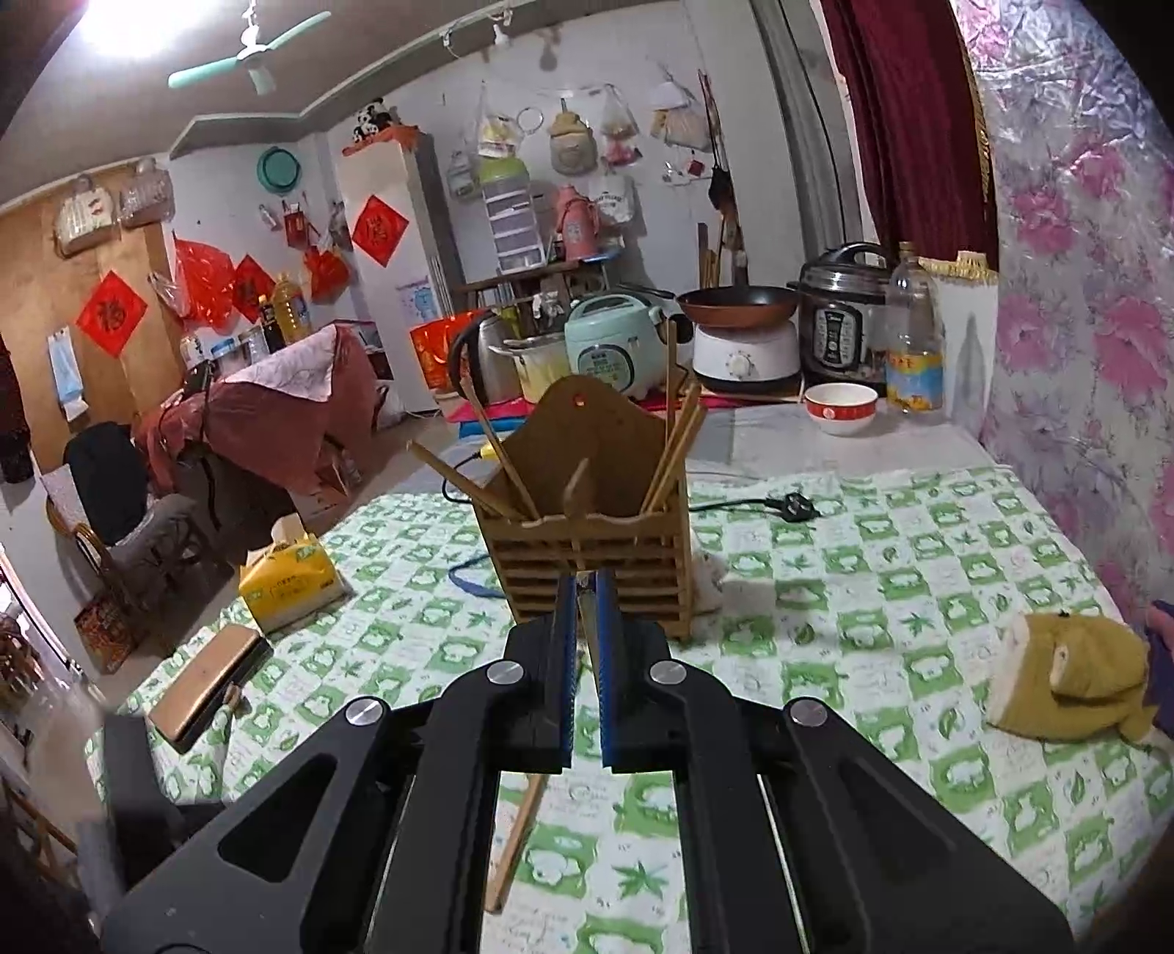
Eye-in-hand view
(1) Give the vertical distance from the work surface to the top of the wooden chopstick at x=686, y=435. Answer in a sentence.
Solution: Measured up from the work surface, the highest point of the wooden chopstick at x=686, y=435 is at 179 mm.
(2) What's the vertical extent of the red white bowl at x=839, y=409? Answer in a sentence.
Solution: The red white bowl at x=839, y=409 rises 49 mm from the work surface.
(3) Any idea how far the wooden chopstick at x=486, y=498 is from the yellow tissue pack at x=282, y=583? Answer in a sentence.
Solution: The estimated distance from the yellow tissue pack at x=282, y=583 to the wooden chopstick at x=486, y=498 is 293 mm.
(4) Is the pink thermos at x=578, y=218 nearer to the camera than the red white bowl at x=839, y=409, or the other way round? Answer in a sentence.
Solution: For the red white bowl at x=839, y=409 versus the pink thermos at x=578, y=218, closer to the camera is the red white bowl.
